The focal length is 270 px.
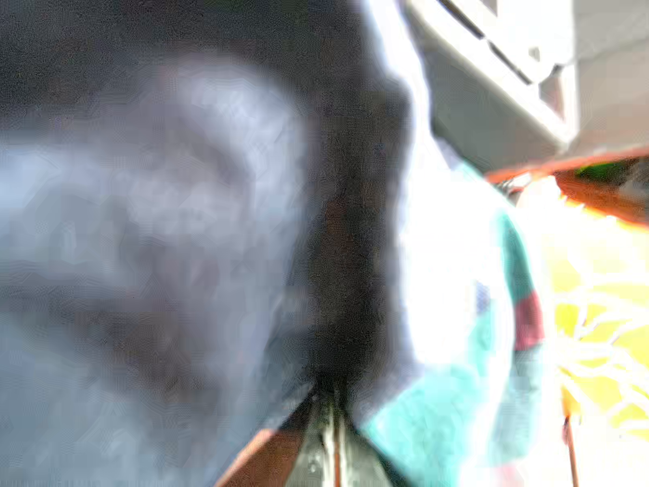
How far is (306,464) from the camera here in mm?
60

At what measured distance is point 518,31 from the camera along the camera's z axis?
5.8cm

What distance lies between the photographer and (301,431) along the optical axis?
2.78 inches

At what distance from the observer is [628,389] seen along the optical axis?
1.523 feet

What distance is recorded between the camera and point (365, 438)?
0.221ft

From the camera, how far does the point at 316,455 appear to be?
6.2cm
